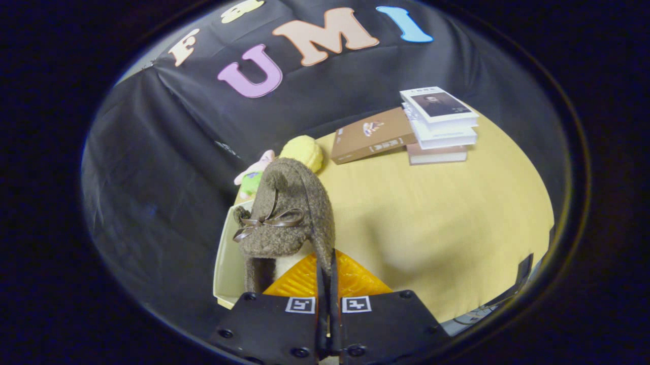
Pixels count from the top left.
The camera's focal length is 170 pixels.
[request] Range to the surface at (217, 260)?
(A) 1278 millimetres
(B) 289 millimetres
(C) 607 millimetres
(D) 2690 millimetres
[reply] (B) 289 millimetres
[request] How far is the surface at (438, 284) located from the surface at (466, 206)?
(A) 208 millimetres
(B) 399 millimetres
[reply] (A) 208 millimetres
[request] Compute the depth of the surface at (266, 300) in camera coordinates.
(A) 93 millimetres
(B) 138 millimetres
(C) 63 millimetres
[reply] (C) 63 millimetres
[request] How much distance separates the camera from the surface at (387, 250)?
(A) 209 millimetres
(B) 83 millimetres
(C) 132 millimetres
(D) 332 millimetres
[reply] (D) 332 millimetres
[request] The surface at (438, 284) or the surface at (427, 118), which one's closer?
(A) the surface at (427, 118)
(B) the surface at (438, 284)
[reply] (B) the surface at (438, 284)
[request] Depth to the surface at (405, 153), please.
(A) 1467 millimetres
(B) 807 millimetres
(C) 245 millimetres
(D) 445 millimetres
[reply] (D) 445 millimetres
